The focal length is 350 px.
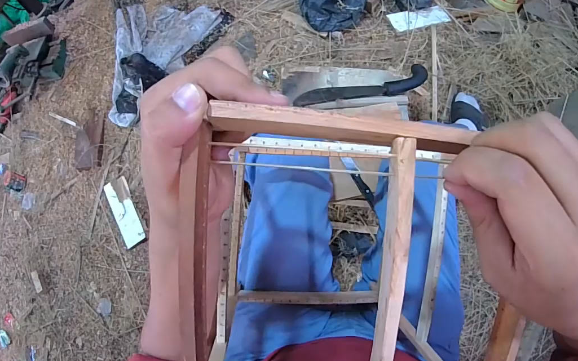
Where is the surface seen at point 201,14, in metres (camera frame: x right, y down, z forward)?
(-0.314, -0.589, 1.110)

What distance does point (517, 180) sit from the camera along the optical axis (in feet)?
0.388

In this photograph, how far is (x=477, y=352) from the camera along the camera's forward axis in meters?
0.785

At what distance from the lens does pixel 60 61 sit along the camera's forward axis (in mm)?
1064

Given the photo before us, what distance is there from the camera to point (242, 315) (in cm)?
46.3

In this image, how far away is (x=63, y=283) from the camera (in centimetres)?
92.2

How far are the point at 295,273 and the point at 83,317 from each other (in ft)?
2.677

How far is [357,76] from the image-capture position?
0.816 metres

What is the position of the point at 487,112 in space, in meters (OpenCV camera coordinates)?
(0.633, -0.210, 0.961)

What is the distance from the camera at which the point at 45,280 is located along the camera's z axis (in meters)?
0.920

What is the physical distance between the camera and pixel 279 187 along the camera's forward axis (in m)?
0.510

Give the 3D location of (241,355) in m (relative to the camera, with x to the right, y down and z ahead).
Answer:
(-0.071, 0.262, 0.468)

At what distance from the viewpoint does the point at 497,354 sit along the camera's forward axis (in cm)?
19.6
